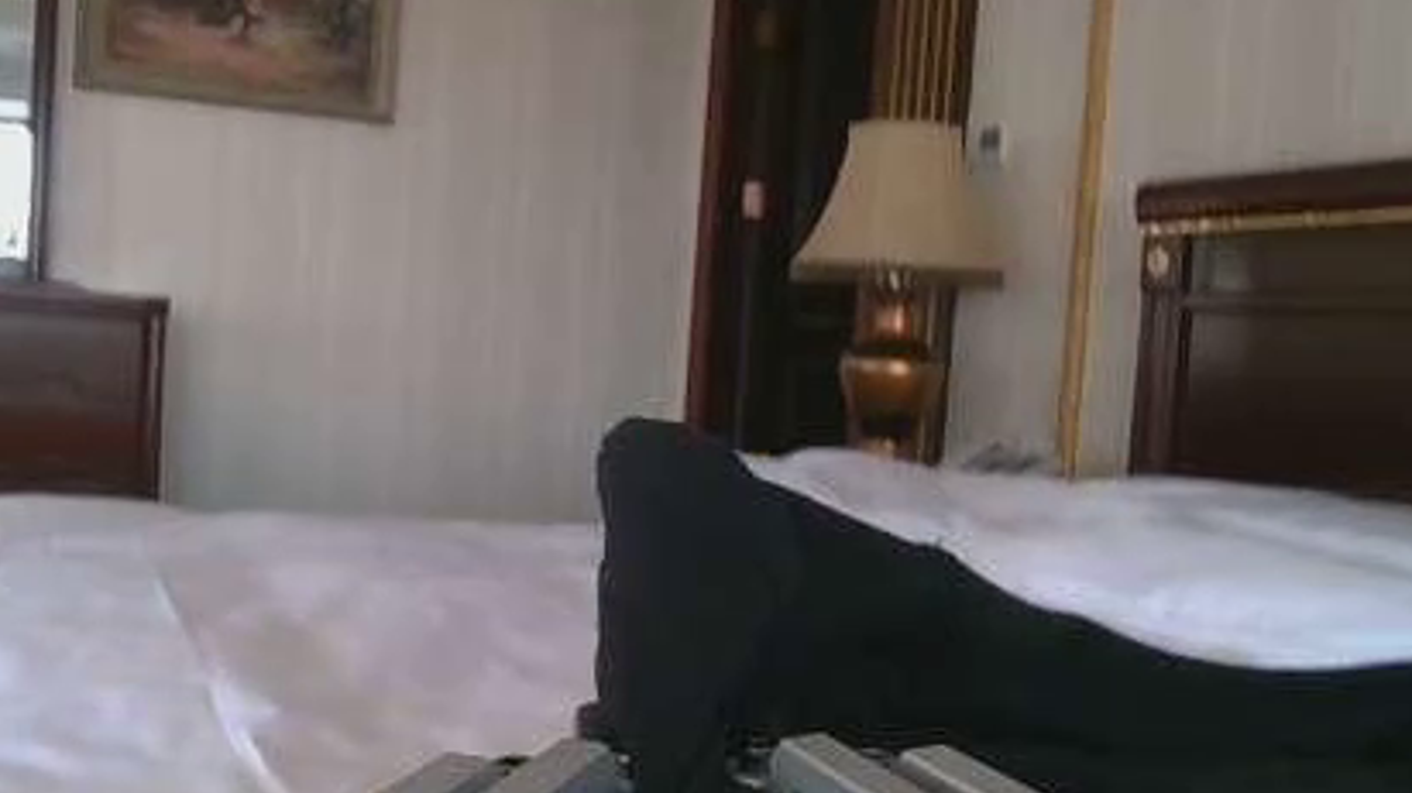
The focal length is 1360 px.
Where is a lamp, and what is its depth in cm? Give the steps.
Location: (905, 224)
Endpoints: (844, 392), (953, 132)
Span in the image = sqrt((953 - 844)^2 + (392 - 132)^2) = 282 px
Physical span ≈ 56.3 cm
Depth = focal length * physical span / span in the image = 1360 * 56.3 / 282 = 271.5 cm
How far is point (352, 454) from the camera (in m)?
3.638
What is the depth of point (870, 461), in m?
1.972
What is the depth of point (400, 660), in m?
0.908
